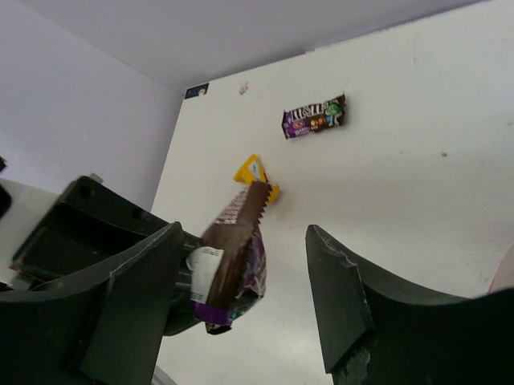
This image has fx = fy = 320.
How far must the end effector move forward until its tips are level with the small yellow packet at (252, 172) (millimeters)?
329 millimeters in the pointing direction.
